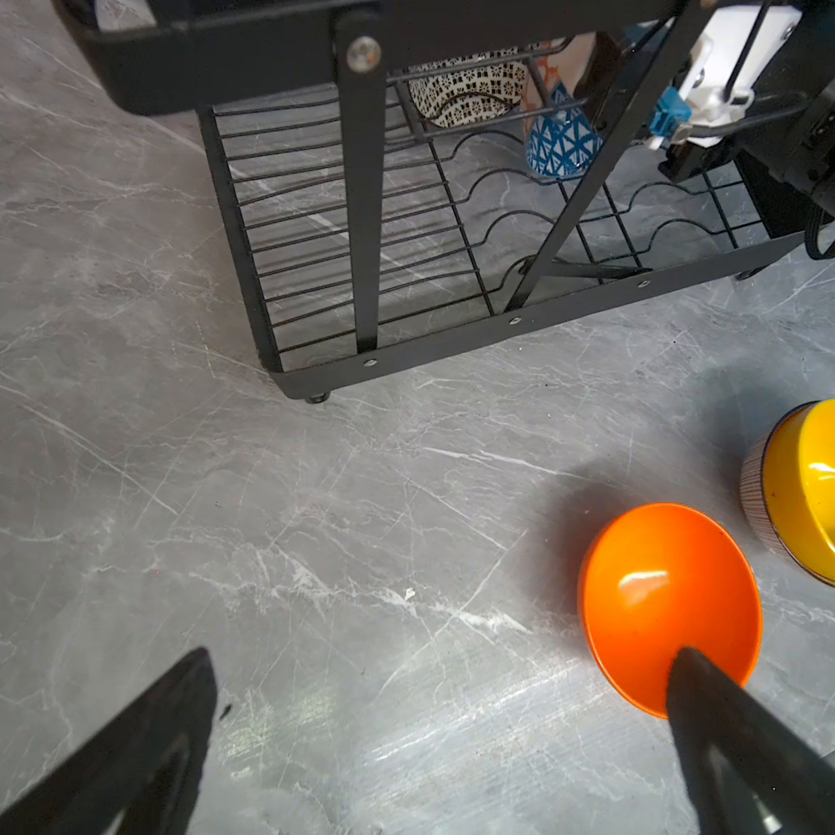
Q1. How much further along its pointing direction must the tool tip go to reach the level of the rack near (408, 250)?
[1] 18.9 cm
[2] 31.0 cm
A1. [2]

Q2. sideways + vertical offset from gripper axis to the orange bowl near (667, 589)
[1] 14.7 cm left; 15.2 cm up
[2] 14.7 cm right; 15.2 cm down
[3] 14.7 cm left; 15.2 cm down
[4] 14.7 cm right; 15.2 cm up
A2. [2]

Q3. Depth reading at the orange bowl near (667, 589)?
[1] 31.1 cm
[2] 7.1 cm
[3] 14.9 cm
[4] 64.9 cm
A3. [1]

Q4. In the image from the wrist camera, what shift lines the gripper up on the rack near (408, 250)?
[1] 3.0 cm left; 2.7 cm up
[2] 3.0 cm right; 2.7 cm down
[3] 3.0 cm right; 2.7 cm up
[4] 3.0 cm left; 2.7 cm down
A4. [1]

